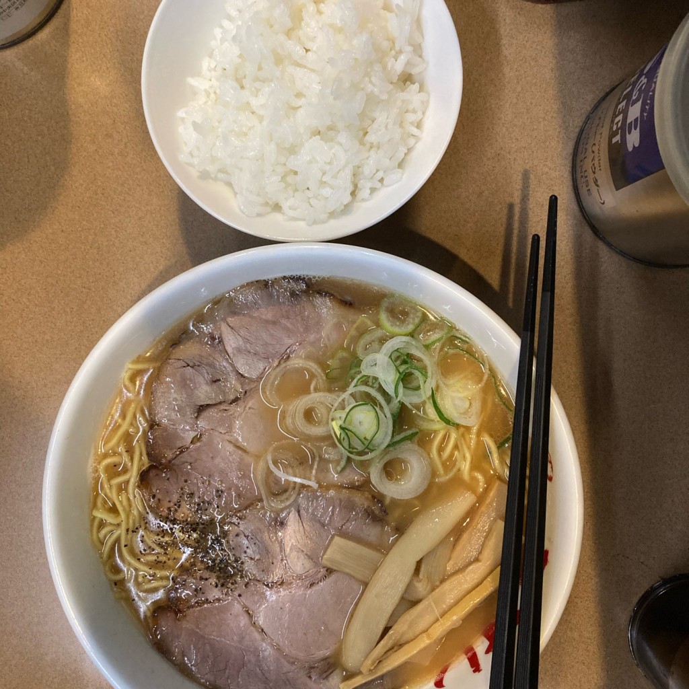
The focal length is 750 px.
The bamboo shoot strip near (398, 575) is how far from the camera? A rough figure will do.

0.28 m

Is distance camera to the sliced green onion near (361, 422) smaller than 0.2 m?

no

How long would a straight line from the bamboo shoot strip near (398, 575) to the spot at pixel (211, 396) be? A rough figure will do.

0.10 m

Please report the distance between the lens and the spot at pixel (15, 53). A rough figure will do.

0.32 m

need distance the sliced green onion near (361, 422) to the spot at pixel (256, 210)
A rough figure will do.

0.09 m

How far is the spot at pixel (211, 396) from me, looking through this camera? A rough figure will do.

0.30 m

